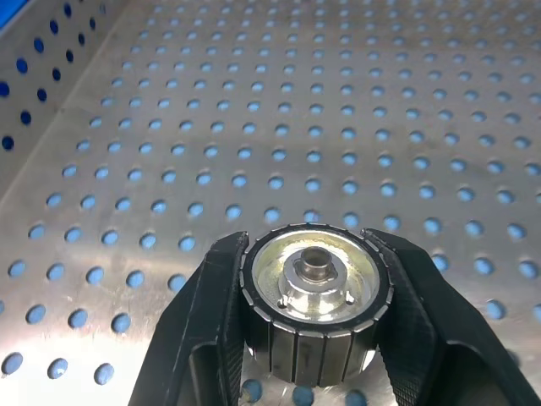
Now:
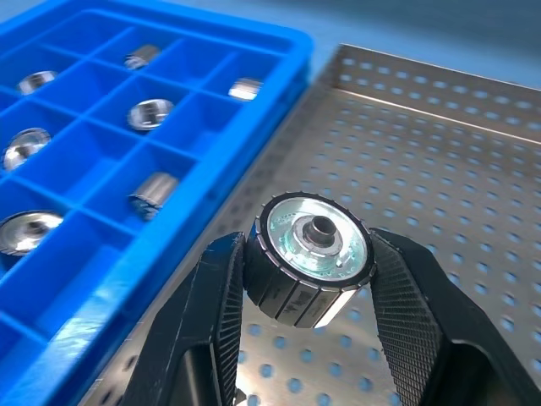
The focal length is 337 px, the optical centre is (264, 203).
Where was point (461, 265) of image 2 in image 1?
[332, 140]
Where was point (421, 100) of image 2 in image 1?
out of view
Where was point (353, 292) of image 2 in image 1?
on the gripper
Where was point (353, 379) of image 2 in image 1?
hidden
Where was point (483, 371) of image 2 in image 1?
on the gripper
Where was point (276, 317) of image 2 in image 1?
on the gripper
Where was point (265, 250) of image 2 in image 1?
on the gripper
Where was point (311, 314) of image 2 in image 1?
on the gripper
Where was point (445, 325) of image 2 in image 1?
on the gripper
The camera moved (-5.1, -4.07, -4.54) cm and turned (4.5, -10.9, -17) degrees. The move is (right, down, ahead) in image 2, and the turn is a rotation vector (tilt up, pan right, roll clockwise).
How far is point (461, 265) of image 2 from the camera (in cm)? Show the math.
In image 1: (332, 140)
Lens distortion: small
Corrected for the turn = (332, 140) rotated by (-4.5, 10.9, 17) degrees = (413, 197)
Shift in y = 197 − 265 = -68 px
Pixels from centre = 197 − 203 = -6 px
Depth = (focal length × move down − pixels from centre × move ahead) ÷ shift = (337 × (-4.07) − (-6) × (-4.54)) ÷ (-68) = (-1371.59 − 27.24) ÷ (-68) = -1398.83 ÷ (-68) = 20.6 cm
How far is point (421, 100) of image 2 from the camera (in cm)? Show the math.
In image 1: out of view, so can't triangulate
Depth by eye ≈ 27.9 cm
